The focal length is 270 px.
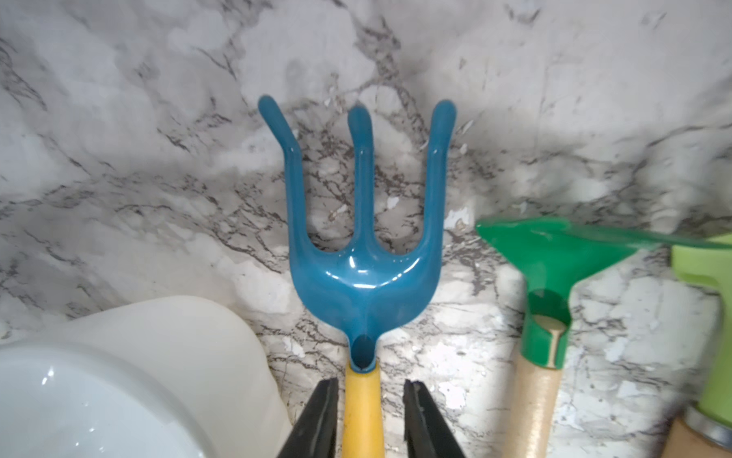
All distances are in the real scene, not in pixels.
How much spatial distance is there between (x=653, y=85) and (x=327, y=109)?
13.3cm

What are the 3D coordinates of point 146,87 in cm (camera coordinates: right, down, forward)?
(-9.9, -6.0, 12.6)

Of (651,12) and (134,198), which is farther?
(134,198)

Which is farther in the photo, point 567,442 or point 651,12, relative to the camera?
point 567,442

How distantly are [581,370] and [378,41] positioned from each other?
177mm

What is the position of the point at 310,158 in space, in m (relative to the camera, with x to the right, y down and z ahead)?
(-0.025, -0.030, 0.127)

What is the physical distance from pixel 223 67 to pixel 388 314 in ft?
0.42

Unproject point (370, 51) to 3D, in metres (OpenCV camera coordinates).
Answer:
(0.002, -0.069, 0.116)

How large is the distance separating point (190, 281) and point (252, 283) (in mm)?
34

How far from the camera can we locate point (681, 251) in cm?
11.6

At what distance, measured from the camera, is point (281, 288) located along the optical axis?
0.14 m

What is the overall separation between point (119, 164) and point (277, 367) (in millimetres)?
124

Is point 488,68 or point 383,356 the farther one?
point 383,356

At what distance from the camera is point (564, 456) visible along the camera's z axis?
14.8 centimetres

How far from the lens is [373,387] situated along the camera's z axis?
0.419 feet

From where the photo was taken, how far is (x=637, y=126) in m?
0.11

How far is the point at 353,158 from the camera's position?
0.12 m

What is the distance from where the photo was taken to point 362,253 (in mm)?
123

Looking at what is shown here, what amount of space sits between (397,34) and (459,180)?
0.06m

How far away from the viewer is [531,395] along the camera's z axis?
0.397 ft

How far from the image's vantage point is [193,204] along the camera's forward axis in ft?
0.44
